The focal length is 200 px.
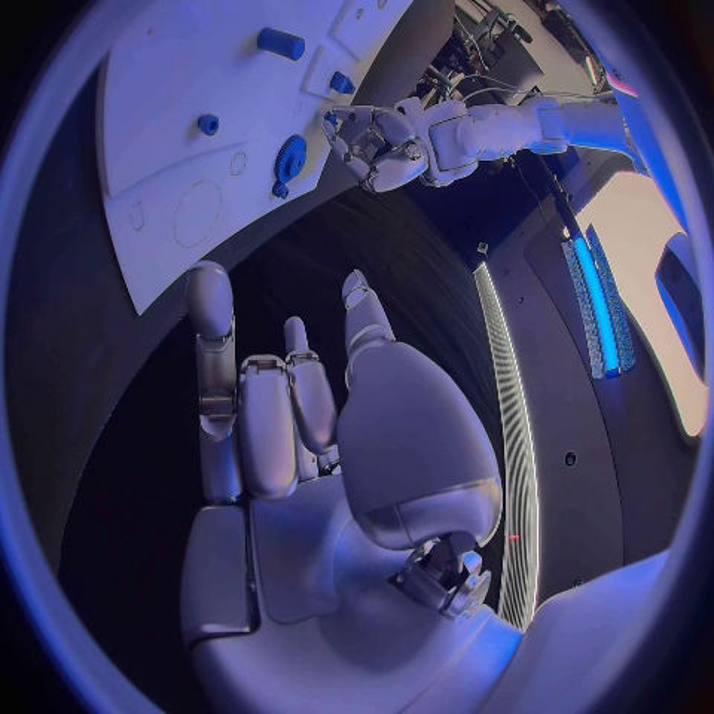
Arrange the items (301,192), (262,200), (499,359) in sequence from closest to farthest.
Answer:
(262,200) < (301,192) < (499,359)

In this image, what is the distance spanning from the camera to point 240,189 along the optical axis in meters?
0.193

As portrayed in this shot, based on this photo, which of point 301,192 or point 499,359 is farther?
point 499,359

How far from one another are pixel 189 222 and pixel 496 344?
2743mm

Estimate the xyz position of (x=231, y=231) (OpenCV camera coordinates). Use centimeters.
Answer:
(-16.7, -13.9, 22.8)

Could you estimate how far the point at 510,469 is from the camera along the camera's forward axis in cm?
127.4

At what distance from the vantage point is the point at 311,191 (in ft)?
1.344

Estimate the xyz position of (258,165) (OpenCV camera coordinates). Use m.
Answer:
(-0.117, -0.191, 0.192)

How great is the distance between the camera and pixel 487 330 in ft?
7.517

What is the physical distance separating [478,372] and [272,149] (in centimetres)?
192.8

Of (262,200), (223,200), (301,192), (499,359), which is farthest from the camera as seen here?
(499,359)

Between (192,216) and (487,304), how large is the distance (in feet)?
10.299

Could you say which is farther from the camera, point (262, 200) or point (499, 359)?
point (499, 359)

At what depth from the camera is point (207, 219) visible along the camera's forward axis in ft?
0.567

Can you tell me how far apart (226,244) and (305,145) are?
17.0 cm

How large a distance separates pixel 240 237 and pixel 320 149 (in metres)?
0.198

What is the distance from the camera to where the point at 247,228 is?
0.279 meters

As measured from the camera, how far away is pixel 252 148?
163 millimetres

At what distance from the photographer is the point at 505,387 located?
1752 mm

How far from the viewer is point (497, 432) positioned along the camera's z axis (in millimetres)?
1498

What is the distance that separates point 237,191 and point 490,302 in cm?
312.4

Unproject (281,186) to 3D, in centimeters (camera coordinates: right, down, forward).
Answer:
(-10.6, -20.7, 25.3)
